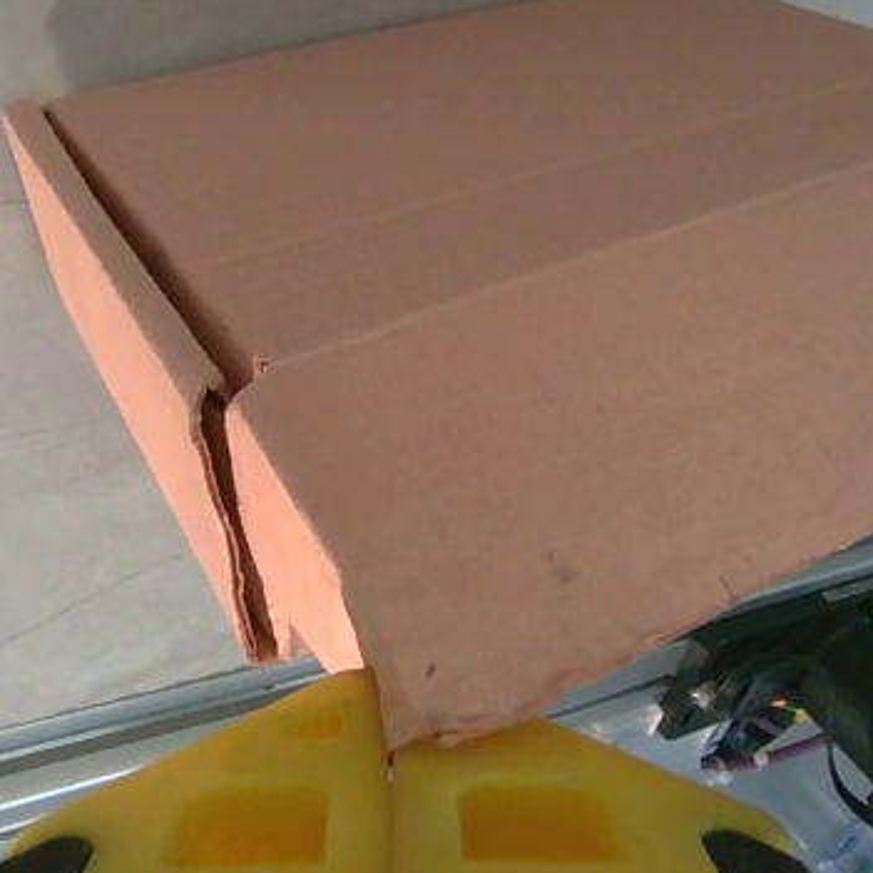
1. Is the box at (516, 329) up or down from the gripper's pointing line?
up
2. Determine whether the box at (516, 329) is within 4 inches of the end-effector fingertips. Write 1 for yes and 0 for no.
1
